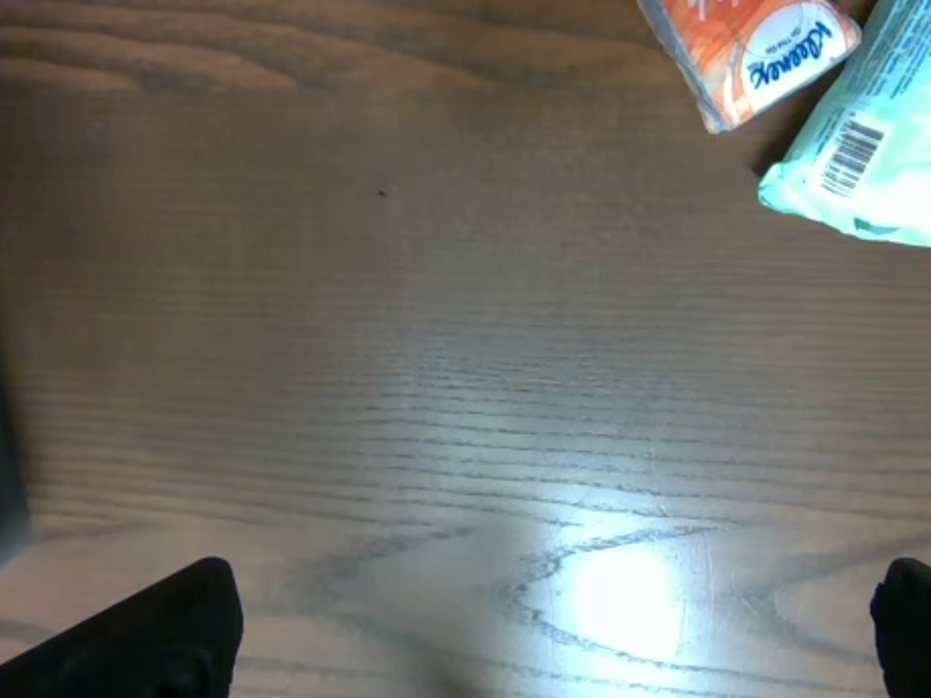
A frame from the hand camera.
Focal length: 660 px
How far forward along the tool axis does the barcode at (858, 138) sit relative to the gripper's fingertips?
0.157m
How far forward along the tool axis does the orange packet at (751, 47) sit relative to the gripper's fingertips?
0.161m
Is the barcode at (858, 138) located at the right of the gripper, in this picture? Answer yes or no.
Yes
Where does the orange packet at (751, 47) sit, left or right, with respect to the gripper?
Right
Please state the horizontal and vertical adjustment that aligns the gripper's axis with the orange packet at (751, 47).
Right: 0.064m and up: 0.072m
